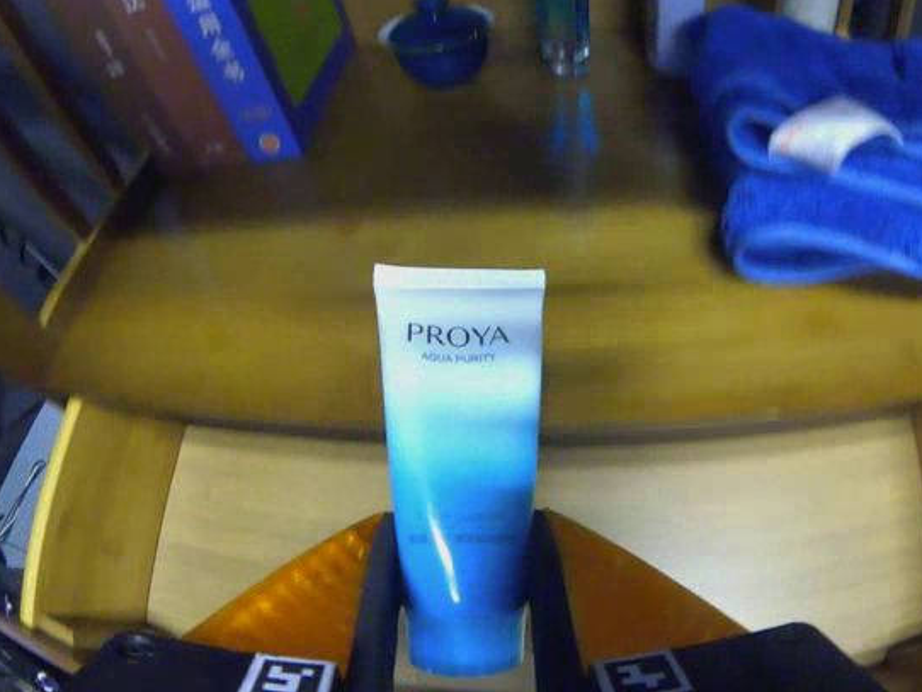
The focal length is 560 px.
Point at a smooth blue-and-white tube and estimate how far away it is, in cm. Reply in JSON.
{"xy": [461, 458], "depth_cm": 11.6}
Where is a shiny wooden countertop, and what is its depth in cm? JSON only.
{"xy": [318, 289], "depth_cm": 25.9}
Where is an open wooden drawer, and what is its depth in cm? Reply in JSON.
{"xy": [727, 524], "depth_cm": 23.7}
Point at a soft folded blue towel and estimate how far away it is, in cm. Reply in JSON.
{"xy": [861, 152], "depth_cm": 17.4}
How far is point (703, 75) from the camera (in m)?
0.213
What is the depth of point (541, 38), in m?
0.332
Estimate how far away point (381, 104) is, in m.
0.353
